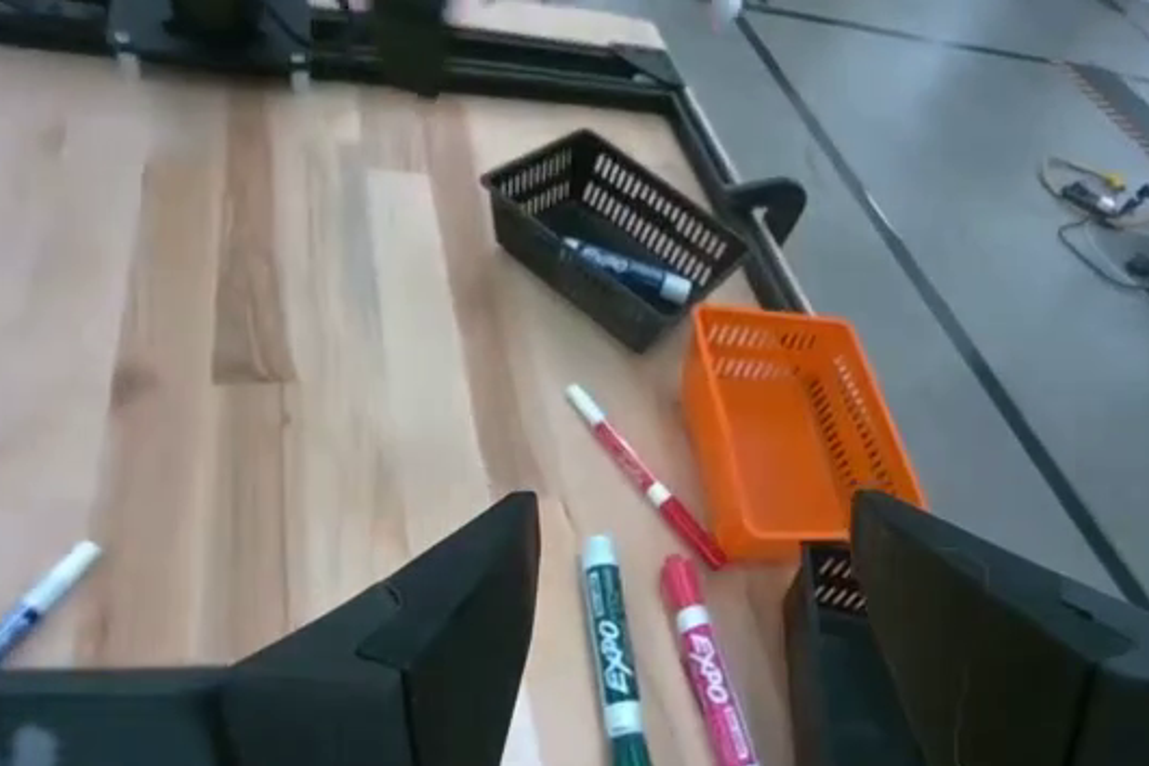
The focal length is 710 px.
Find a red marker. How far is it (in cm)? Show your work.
Location: (671, 507)
Endpoints: (568, 390), (720, 565)
Size in pixels = √((720 - 568)² + (565 - 390)²) = 232 px
Actual size ≈ 13.3 cm
Distance from the camera = focal length · actual size / size in pixels = 710 · 13.3 / 232 = 40.7 cm
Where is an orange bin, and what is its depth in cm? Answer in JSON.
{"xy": [790, 429], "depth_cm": 45.8}
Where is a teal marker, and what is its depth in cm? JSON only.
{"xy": [604, 596], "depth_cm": 33.8}
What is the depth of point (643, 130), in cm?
62.4
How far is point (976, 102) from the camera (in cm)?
317.9
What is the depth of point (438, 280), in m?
0.450
